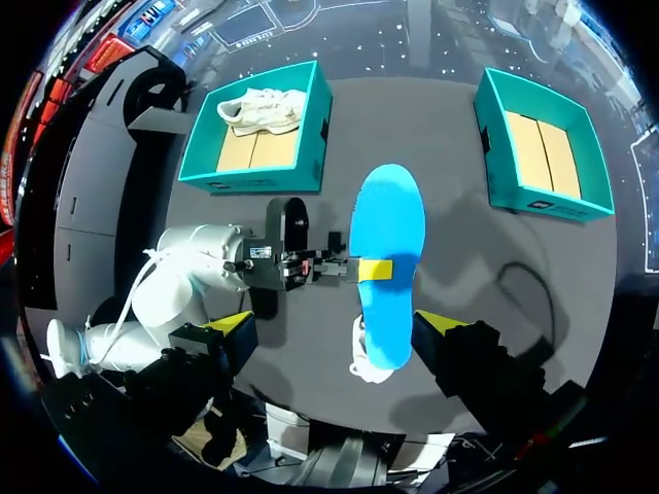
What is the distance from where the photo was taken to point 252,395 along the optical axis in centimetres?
50.8

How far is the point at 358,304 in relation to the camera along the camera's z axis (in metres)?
0.46

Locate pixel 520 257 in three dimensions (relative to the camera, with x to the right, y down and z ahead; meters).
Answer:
(0.423, 0.048, 0.361)

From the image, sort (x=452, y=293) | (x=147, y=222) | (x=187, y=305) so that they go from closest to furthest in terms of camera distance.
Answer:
(x=187, y=305) < (x=452, y=293) < (x=147, y=222)

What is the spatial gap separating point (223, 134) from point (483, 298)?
868 millimetres

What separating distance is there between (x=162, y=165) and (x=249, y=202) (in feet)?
7.56

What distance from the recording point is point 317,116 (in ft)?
1.44

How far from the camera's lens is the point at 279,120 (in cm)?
49.3

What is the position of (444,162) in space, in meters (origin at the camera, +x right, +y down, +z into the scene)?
(0.249, -0.170, 0.430)

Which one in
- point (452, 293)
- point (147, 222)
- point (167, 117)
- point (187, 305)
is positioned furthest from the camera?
point (147, 222)

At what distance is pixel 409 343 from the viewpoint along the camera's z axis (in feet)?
0.77

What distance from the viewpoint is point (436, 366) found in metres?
0.08

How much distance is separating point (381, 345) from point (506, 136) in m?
0.41

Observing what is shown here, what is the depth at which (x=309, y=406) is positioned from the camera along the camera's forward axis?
458mm

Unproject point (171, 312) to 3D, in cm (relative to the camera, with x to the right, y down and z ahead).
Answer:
(-19.6, 9.1, 19.8)

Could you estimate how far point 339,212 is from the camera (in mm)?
486

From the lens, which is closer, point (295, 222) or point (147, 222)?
point (295, 222)

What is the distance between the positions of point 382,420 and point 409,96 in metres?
0.85

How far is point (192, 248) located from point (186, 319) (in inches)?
3.93

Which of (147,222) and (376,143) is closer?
(376,143)

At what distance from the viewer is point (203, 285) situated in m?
0.28

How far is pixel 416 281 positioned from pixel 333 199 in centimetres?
25.9

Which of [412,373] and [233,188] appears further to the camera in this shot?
[233,188]
